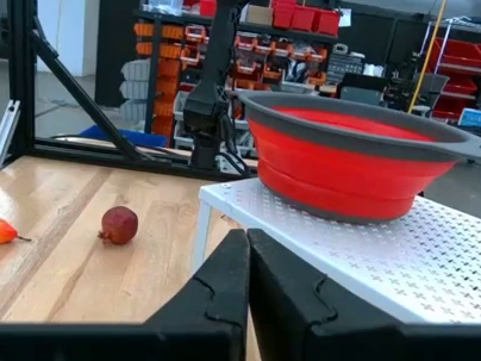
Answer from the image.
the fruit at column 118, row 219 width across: 4.5 cm
